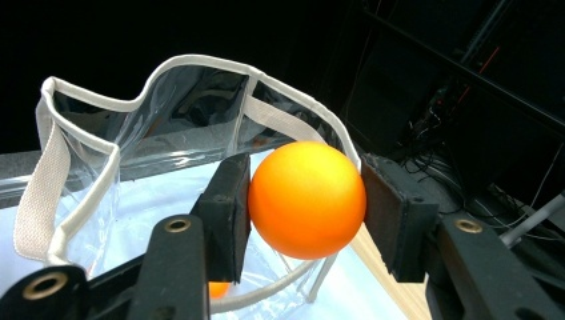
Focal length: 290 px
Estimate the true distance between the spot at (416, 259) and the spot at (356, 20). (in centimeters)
131.4 cm
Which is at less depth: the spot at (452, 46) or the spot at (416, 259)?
the spot at (416, 259)
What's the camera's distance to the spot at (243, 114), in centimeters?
34.9 cm
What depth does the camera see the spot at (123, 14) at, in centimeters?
91.8 cm
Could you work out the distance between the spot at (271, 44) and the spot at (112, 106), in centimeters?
116.9 cm
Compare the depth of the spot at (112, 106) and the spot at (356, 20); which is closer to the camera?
the spot at (112, 106)
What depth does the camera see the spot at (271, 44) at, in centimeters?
129.8 cm
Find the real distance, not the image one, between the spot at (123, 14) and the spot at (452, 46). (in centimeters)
131.3 cm
